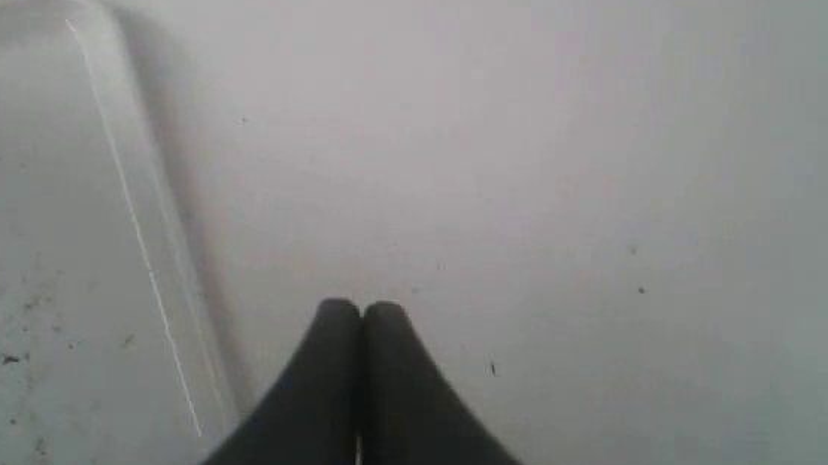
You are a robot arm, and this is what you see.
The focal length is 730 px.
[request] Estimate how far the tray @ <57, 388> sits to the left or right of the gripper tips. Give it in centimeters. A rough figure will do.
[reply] 12 left
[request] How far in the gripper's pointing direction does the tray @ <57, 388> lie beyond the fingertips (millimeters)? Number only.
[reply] 142
